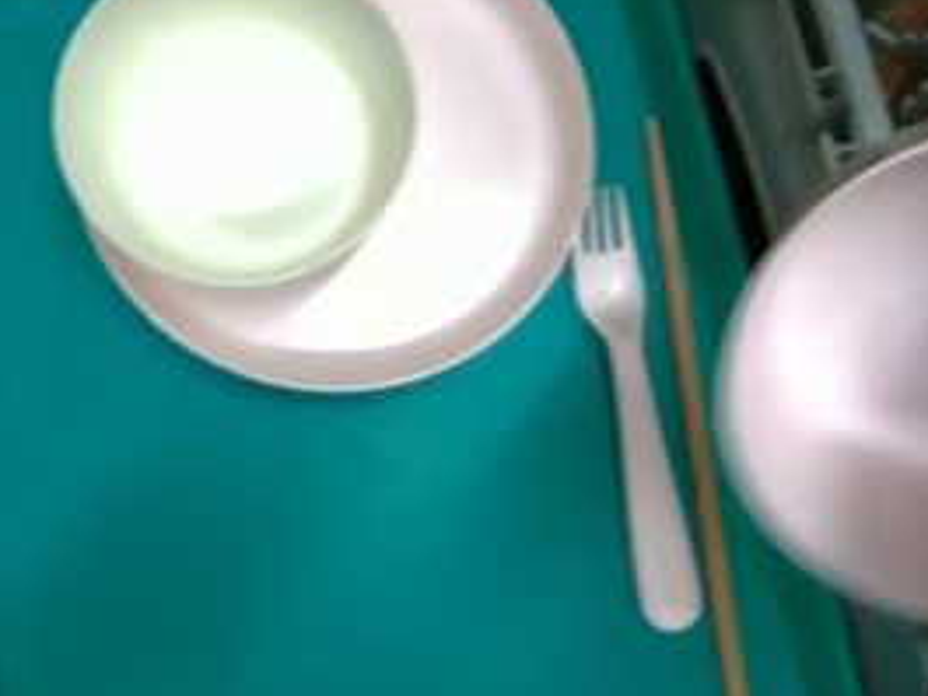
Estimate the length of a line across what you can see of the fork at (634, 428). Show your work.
Actual size ≈ 15.8 cm
Edges: (593, 199), (672, 632)
Size in pixels = √((672 - 593)² + (632 - 199)²) = 440 px
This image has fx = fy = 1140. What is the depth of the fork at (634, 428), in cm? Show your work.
Distance = focal length · actual size / size in pixels = 1140 · 15.8 / 440 = 40.9 cm
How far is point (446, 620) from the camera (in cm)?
39.6
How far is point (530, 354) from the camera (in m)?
0.417
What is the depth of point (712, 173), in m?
0.425
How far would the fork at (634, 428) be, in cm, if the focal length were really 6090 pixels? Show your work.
Distance = focal length · actual size / size in pixels = 6090 · 15.8 / 440 = 218.7 cm
